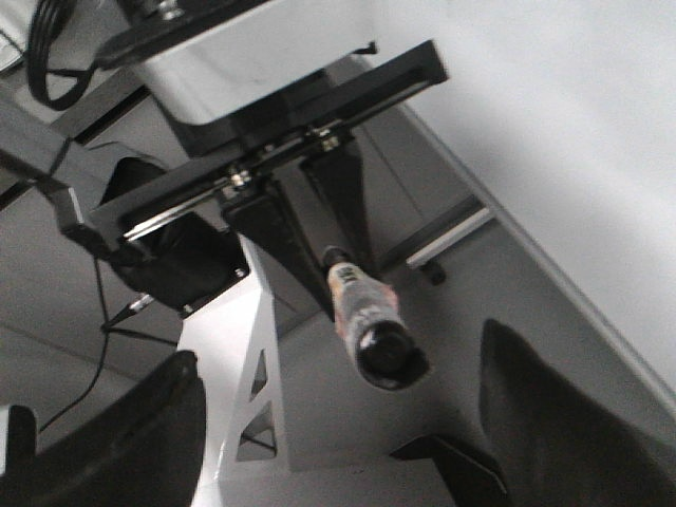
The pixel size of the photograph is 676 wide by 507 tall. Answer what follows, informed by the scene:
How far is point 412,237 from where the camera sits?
4.258 feet

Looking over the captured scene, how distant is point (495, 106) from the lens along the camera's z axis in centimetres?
52.2

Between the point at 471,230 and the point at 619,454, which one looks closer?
the point at 619,454

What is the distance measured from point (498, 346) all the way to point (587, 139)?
0.366m

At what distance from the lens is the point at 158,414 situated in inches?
3.47

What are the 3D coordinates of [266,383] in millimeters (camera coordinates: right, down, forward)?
(-74, 156, 571)

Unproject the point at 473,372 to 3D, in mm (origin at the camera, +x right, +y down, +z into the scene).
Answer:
(309, 292, 1163)

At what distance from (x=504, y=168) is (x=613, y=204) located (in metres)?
0.141

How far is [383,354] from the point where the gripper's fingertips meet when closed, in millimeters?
29

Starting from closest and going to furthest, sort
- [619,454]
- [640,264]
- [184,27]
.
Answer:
[619,454] → [184,27] → [640,264]

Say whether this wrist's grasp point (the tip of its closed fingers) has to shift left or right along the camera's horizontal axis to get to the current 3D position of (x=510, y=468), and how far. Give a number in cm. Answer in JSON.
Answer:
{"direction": "right", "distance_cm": 3.0}

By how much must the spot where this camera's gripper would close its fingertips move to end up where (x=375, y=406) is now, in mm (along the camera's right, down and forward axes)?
(94, 359, 1120)

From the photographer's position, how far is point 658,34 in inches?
13.26

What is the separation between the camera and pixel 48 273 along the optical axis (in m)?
1.024

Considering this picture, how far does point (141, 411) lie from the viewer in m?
0.085

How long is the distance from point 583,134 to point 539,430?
389mm

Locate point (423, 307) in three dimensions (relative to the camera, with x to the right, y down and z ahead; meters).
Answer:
(0.222, 0.167, 1.306)

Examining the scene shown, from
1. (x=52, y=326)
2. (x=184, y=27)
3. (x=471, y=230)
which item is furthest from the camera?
(x=471, y=230)

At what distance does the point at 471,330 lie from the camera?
1.215m

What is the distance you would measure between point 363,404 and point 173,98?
120.1 cm

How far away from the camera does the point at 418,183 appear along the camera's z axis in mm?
1171

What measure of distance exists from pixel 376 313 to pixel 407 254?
3.887 ft

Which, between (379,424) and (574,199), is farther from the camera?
(379,424)

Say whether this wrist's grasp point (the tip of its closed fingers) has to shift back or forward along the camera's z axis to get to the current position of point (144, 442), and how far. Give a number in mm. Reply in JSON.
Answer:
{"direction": "back", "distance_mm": 34}

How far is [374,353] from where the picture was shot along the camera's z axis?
14.4 centimetres

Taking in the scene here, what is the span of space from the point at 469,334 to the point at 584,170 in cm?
84.2
